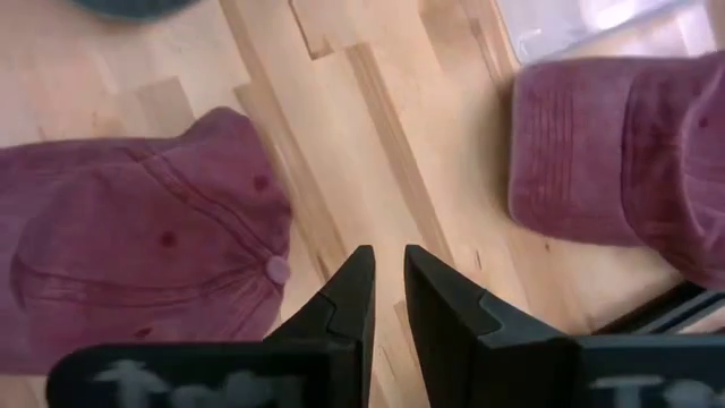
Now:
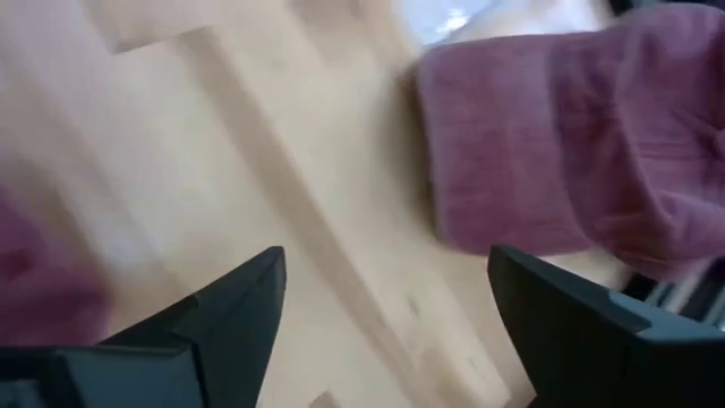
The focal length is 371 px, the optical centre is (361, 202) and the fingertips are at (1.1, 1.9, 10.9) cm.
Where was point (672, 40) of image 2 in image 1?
out of view
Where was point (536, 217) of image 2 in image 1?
[591, 213]
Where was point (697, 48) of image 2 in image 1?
out of view
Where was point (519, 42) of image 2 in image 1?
[610, 66]
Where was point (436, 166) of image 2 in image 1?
[512, 161]
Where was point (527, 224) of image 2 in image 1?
[581, 217]
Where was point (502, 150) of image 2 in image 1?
[568, 157]
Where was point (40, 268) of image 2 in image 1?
[270, 186]
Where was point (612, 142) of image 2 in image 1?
[665, 163]
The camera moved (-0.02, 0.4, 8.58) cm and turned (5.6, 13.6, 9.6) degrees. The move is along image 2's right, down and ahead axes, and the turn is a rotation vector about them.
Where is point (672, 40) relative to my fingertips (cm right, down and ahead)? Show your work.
In image 1: out of view, so can't triangulate
Depth by eye ~ 21.3 cm
Right of the camera ~ 18.1 cm
Down from the camera ~ -9.4 cm
From the fingertips = (right, down, depth) - fingertips = (18.1, -9.4, 21.3) - (1.1, 1.9, 10.9) = (17.0, -11.3, 10.4) cm
Is that point where the fingertips would close? no
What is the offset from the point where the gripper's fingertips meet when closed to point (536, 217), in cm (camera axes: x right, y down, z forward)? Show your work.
In image 1: (591, 213)
Lens distortion: small
Without the rotation = (591, 213) rotated by (-5.6, -13.6, -9.6) degrees = (485, 219)
Parallax in x = 485 - 536 = -51 px
Pixels from centre = 485 - 361 = 124 px
Depth = (focal length * move right - pixels from centre * move ahead) / parallax = (371 * (-0.02) - 124 * 8.58) / (-51) = (-7.42 - 1063.92) / (-51) = -1071.34 / (-51) = 21.0 cm
Right of the camera = (x - centre x) * depth / focal length = (536 - 361) * 21.0 / 371 = 9.9 cm
Down from the camera = (y - centre y) * depth / focal length = (217 - 202) * 21.0 / 371 = 0.8 cm
From the fingertips = (right, down, depth) - fingertips = (9.9, 0.8, 21.0) - (1.1, 1.9, 10.9) = (8.8, -1.1, 10.1) cm
Is that point where the fingertips would close? no
